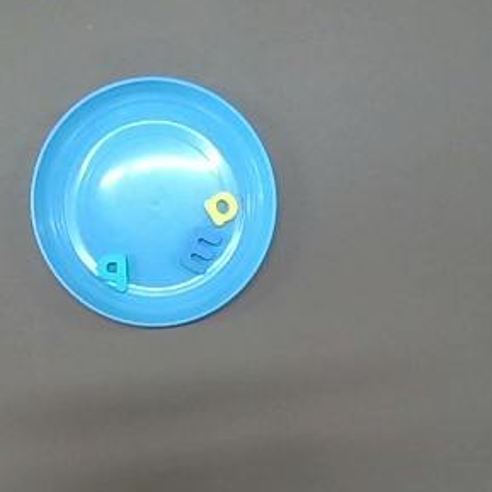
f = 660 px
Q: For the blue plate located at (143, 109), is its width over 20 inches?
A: No.
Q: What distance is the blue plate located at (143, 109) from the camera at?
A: 531 millimeters.
